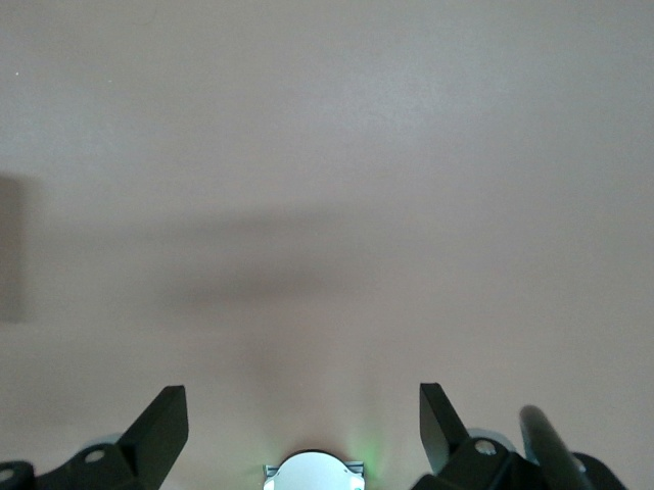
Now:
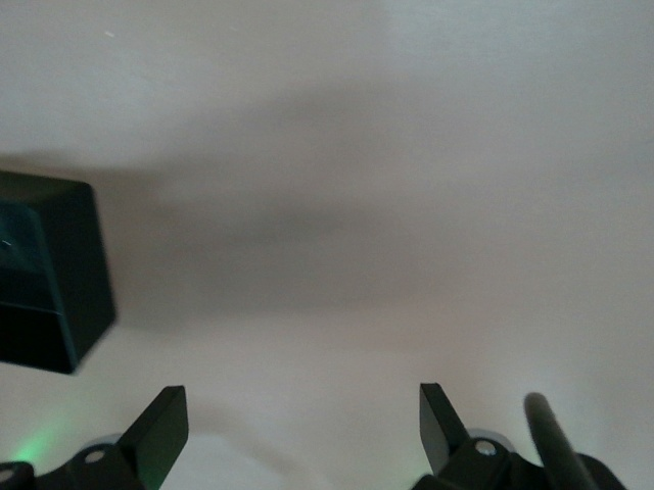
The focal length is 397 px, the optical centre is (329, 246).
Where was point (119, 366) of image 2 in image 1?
out of view
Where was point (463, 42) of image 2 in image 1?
[260, 101]
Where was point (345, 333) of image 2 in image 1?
[189, 314]
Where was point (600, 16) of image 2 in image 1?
[337, 94]
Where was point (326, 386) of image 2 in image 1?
[173, 366]
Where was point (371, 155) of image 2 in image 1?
[205, 171]
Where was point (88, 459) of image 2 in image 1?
on the gripper
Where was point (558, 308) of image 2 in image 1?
[343, 292]
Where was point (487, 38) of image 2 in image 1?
[275, 100]
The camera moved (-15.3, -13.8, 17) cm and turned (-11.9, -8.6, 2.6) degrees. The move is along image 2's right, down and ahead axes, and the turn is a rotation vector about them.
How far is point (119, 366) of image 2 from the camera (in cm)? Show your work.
Match in image 1: out of view, so can't triangulate
Estimated depth ≈ 63.2 cm
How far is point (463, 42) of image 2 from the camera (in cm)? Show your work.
Match in image 1: (260, 101)
Lens distortion: small
Without the rotation = (260, 101) rotated by (11.9, 8.6, -2.6) degrees = (307, 4)
Parallax in x = 307 - 463 = -156 px
Pixels from centre = 307 - 329 = -22 px
Depth = (focal length · move right - pixels from centre · move ahead) / parallax = (397 · (-15.3) - (-22) · 17) / (-156) = (-6074.1 - (-374)) / (-156) = -5700.1 / (-156) = 36.5 cm
